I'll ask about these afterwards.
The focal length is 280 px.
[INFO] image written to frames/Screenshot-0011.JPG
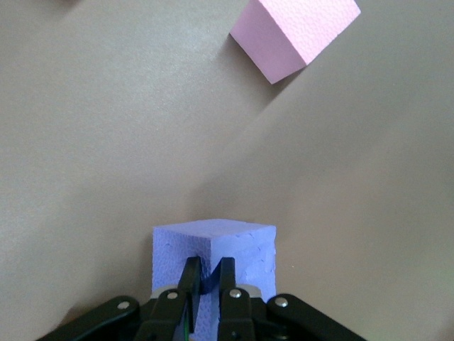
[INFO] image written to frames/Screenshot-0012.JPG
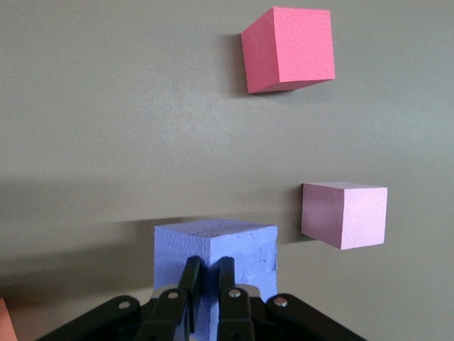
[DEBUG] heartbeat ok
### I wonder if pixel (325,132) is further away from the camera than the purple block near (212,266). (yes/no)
Yes

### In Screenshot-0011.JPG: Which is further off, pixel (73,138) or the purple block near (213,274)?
Pixel (73,138)

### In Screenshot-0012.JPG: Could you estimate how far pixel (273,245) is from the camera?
Around 0.195 meters

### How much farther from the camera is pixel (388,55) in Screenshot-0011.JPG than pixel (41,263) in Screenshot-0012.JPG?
0.055 meters

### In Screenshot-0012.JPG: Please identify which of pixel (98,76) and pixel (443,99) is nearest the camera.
Pixel (98,76)

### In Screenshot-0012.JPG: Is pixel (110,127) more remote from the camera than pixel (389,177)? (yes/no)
No

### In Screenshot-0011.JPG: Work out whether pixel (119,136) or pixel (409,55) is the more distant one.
Pixel (409,55)

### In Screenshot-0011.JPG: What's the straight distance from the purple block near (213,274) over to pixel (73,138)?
Around 0.151 meters

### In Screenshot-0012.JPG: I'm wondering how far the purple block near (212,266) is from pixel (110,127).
Around 0.151 meters

